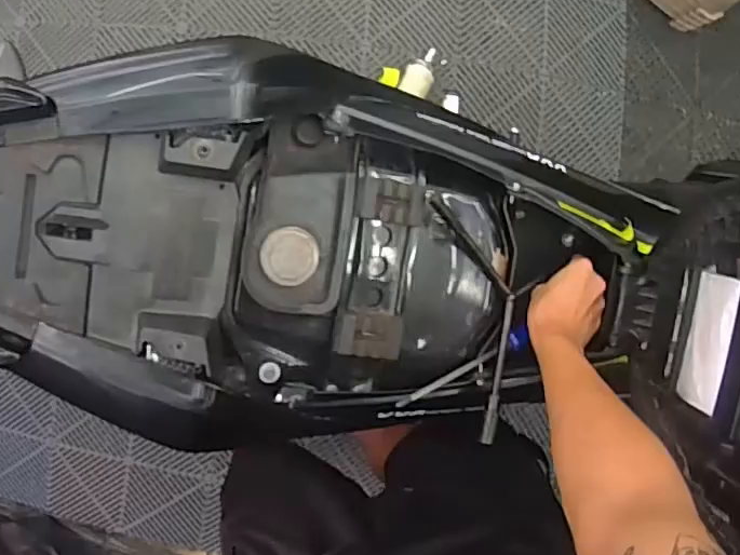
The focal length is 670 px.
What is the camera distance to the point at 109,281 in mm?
552

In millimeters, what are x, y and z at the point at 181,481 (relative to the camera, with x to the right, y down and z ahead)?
(-419, 479, 1452)

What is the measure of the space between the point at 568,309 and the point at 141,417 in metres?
0.423

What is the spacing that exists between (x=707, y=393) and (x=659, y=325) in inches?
4.75

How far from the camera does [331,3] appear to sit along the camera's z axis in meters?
1.316

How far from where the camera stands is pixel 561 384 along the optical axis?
54.3cm

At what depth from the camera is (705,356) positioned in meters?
0.517

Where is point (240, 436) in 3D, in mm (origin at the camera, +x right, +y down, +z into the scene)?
(-137, 176, 711)

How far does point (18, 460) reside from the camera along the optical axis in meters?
1.392

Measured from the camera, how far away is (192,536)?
58.03 inches

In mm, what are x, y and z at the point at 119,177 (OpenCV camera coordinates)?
(-213, -87, 538)

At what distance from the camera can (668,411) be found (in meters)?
0.571

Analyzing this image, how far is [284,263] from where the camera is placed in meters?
0.603

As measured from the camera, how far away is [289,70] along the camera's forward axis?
1.909ft
